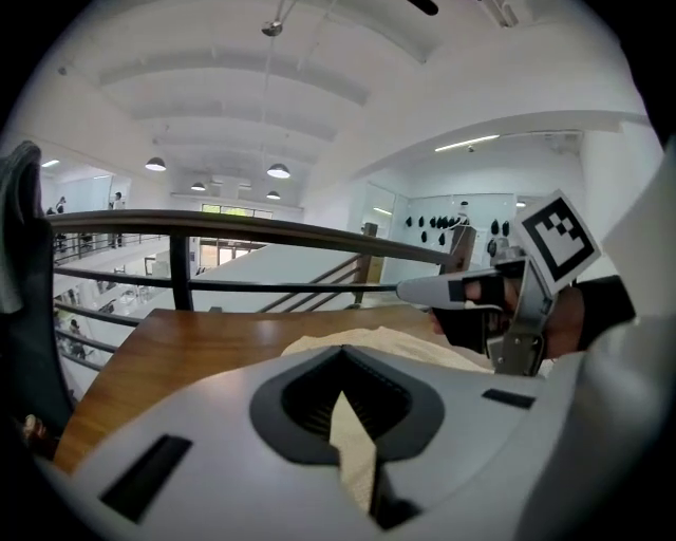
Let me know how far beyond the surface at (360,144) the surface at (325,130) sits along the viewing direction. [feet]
2.1 feet
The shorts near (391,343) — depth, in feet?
1.3 feet
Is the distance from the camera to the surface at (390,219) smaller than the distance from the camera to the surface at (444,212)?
no
